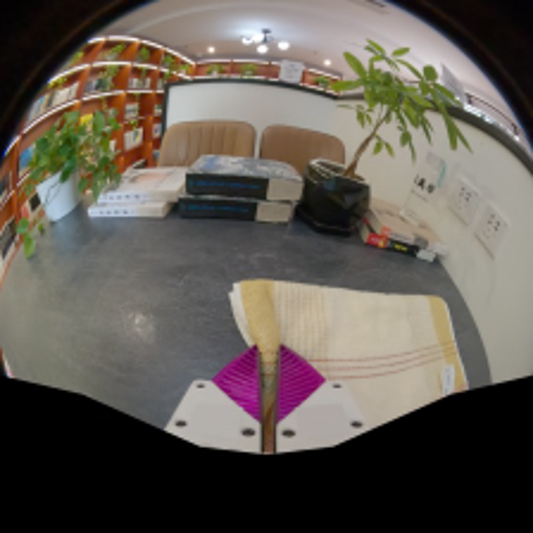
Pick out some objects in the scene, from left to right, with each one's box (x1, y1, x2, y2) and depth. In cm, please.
white book: [88, 202, 171, 219], 33.9 cm
white book: [100, 167, 188, 202], 35.1 cm
brown leather chair: [157, 121, 257, 167], 70.9 cm
thick dark blue book: [186, 155, 302, 202], 31.6 cm
brown leather chair: [259, 124, 345, 174], 78.6 cm
black plant pot: [297, 159, 371, 236], 33.9 cm

